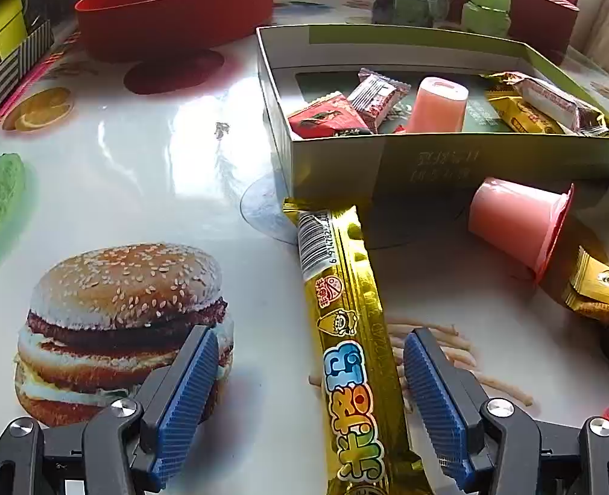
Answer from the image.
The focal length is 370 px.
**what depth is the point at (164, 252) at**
15.1 cm

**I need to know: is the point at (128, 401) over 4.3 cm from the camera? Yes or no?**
yes

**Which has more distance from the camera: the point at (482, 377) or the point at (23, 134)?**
the point at (23, 134)

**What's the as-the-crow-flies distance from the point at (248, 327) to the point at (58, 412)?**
8.2 cm

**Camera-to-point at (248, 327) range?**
13.3 cm

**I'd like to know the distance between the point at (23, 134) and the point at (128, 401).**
24.3 cm

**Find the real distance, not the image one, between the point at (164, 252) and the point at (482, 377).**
13.7 cm

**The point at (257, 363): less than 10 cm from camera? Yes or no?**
no

